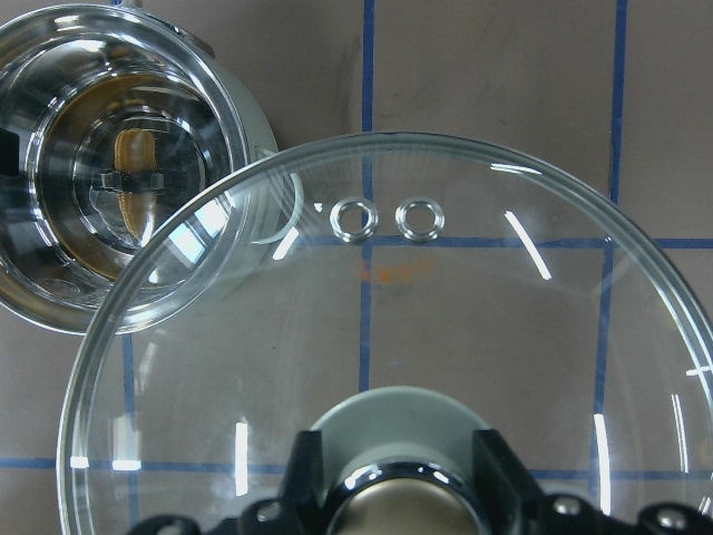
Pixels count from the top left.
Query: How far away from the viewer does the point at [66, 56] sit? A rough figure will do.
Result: Looks like 0.39 m.
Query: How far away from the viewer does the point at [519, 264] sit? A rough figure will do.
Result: Looks like 0.48 m.
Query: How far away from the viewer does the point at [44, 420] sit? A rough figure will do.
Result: Looks like 0.53 m.
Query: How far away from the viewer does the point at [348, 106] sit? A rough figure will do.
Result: Looks like 0.49 m.
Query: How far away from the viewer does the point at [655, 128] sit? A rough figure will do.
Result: Looks like 0.49 m.
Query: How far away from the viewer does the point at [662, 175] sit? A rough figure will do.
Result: Looks like 0.49 m.
